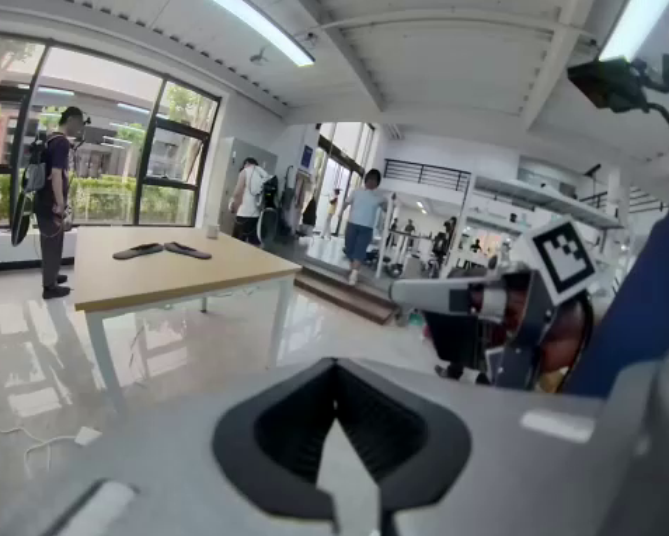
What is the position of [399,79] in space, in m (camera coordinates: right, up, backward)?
(0.788, 2.179, -1.876)

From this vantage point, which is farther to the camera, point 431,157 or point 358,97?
point 431,157

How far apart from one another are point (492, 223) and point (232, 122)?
11.935ft

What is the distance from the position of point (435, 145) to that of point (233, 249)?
304.34 inches

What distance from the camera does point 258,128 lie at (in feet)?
9.716

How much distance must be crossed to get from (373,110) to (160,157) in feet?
10.066

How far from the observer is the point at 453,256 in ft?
6.196

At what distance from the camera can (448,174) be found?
6.252 m

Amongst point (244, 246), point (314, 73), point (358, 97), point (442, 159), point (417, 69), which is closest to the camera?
point (244, 246)

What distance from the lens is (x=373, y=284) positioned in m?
2.908

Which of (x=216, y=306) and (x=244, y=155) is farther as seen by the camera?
(x=244, y=155)

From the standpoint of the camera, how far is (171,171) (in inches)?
92.25

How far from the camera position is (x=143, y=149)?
1.843 meters

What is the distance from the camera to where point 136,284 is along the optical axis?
1.628 feet

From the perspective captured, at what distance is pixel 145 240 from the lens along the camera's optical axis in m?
0.870

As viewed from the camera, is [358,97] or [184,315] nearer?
[184,315]

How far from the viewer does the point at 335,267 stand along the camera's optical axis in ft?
10.527

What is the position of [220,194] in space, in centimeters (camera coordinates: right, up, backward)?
(-152.6, 98.4, -250.1)

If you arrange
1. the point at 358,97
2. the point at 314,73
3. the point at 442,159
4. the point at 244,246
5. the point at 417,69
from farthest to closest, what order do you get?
1. the point at 442,159
2. the point at 358,97
3. the point at 314,73
4. the point at 417,69
5. the point at 244,246

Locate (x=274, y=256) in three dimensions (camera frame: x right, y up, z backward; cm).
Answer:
(-35.6, 6.9, -121.1)

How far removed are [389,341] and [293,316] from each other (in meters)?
0.954

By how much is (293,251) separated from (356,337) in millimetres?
2114

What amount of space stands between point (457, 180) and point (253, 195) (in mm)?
6743
